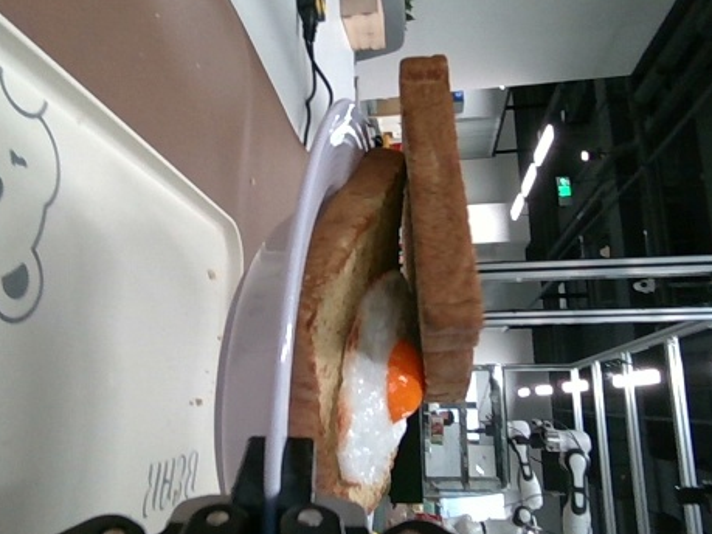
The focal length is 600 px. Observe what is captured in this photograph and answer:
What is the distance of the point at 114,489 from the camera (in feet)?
1.003

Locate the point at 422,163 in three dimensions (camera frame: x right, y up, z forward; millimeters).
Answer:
(24, 37, 218)

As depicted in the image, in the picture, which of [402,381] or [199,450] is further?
[199,450]

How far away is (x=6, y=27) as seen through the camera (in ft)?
0.718

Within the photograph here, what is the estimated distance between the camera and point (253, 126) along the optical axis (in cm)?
61.4

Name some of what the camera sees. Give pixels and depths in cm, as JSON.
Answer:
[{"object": "fried egg", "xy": [383, 385], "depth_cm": 20.3}]

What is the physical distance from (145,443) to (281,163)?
1.484 ft

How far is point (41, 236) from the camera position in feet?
0.831

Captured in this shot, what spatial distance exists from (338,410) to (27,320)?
5.63 inches

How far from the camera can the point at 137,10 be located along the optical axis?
1.171ft

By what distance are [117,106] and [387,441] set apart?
24.1 centimetres

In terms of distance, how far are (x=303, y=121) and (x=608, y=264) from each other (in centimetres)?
89.6

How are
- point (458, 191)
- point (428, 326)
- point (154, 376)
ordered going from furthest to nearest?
1. point (154, 376)
2. point (458, 191)
3. point (428, 326)

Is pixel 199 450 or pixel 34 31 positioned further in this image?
pixel 199 450

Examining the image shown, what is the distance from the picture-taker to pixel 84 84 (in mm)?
296

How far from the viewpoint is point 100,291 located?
0.300m

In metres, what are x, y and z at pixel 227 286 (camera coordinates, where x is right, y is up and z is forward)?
(-0.108, -0.016, 0.499)

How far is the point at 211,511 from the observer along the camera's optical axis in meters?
0.118
